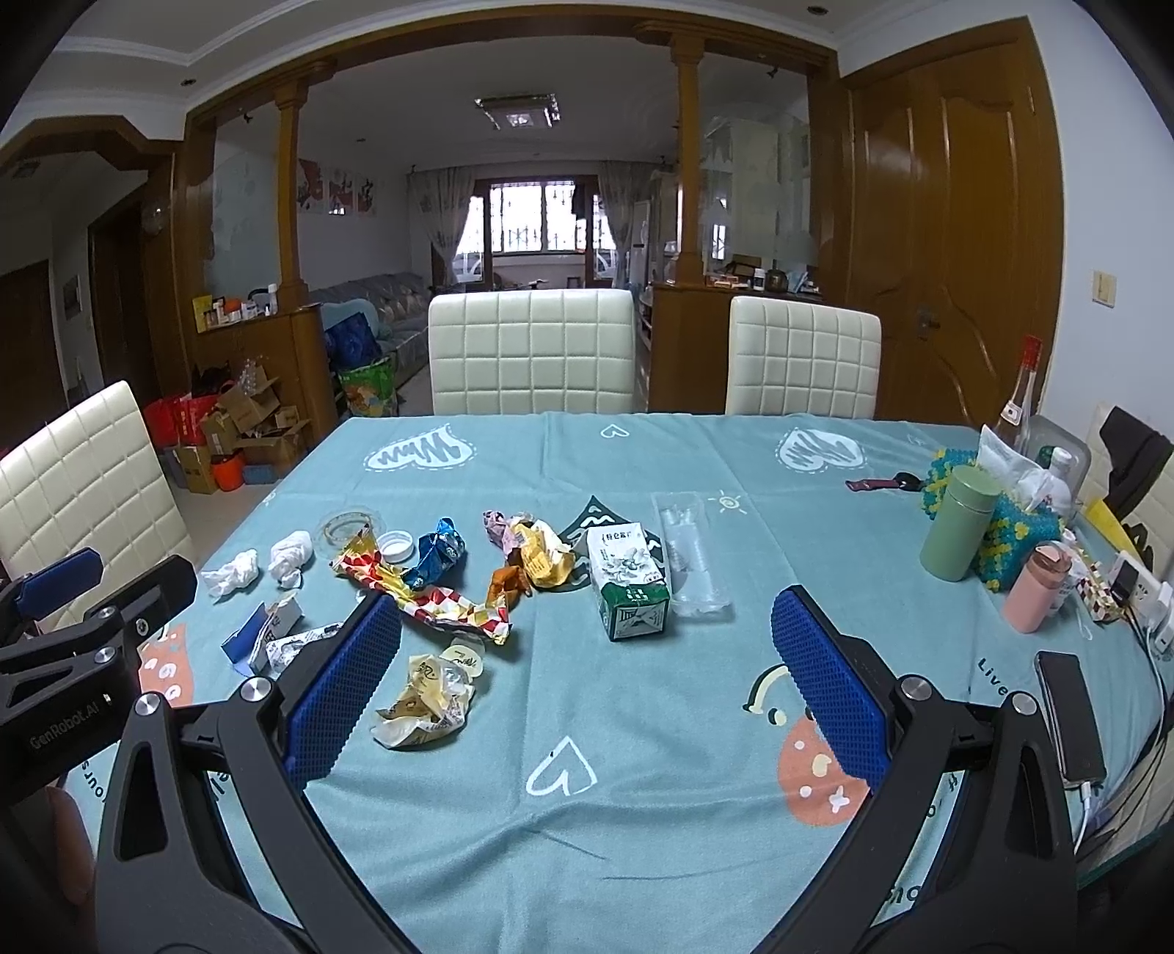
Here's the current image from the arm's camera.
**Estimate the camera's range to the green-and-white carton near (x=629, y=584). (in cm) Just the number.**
34.4

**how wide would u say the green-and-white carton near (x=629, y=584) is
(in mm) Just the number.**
55

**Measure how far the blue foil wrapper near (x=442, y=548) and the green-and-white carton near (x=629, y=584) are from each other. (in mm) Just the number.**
164

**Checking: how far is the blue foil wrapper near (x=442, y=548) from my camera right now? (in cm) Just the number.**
37.7

